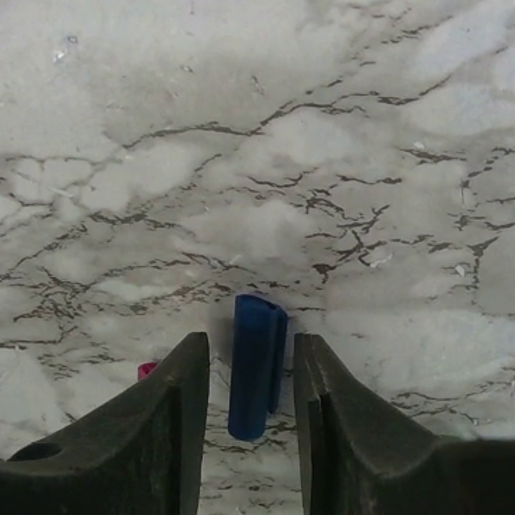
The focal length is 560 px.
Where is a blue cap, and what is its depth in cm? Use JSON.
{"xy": [255, 383], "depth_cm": 15.4}
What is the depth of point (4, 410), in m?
0.173
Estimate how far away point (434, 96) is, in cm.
13.8
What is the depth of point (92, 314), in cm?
16.2
